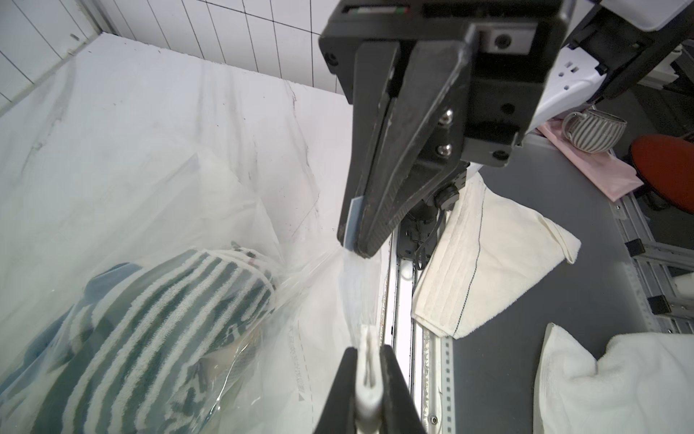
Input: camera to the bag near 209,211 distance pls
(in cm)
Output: 39.4 cm
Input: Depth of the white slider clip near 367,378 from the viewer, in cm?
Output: 7.3 cm
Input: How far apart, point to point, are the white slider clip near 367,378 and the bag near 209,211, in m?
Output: 0.407 m
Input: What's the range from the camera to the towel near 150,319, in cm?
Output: 19.8 cm
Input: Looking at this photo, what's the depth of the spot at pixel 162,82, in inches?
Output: 19.4 in
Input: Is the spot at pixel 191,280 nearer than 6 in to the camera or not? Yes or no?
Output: no
